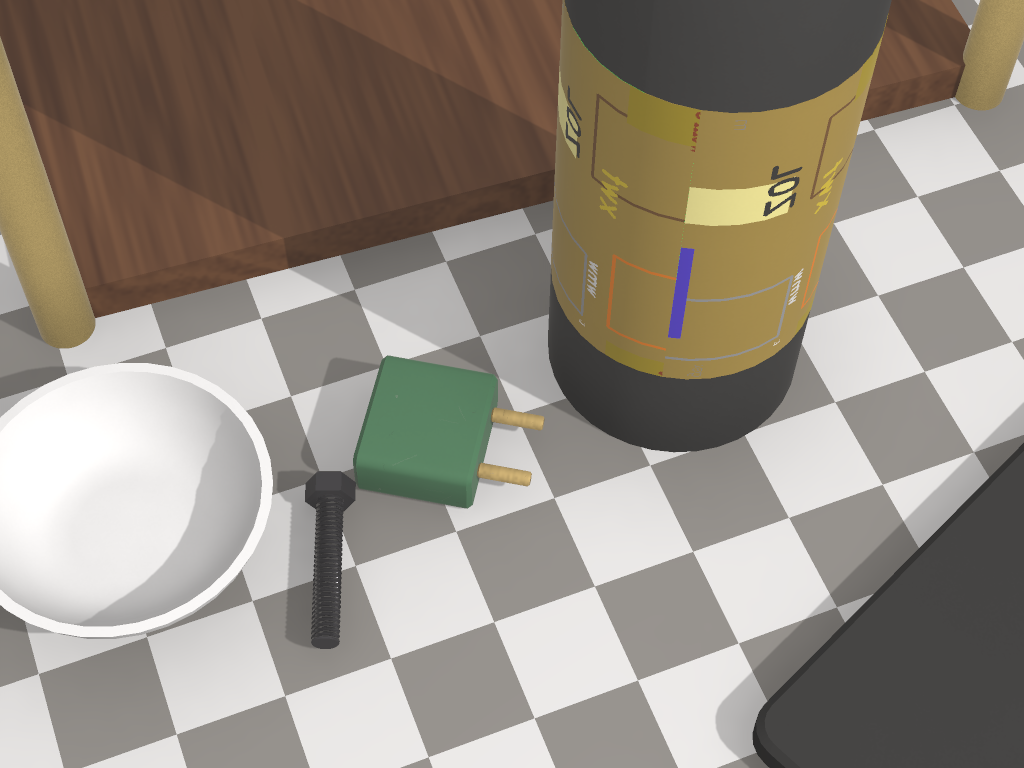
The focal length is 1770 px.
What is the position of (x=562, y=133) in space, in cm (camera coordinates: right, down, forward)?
(1.3, -6.3, 44.5)

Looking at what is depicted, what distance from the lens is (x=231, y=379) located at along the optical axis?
53.3 centimetres

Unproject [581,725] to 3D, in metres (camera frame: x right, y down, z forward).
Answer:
(0.019, 0.092, 0.475)

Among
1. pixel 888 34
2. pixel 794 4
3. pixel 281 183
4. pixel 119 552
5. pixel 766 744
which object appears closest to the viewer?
pixel 794 4

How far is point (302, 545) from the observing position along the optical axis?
504 millimetres

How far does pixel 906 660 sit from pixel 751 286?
0.110 meters

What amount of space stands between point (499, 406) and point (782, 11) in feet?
0.627

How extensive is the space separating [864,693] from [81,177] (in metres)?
0.285

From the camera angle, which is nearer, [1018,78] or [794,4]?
[794,4]

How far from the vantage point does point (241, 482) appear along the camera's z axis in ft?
1.638

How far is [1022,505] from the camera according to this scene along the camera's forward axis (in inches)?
19.63

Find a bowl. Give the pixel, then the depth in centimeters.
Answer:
[126, 499], 50.6 centimeters

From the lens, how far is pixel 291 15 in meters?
0.593

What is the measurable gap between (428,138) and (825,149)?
7.04 inches

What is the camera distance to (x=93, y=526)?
1.646 ft

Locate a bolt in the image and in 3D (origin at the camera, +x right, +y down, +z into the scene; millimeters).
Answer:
[328,552], at (-51, 47, 492)

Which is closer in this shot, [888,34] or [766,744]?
[766,744]

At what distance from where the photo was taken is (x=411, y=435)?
1.648 feet

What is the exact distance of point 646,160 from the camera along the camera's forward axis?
0.416 meters
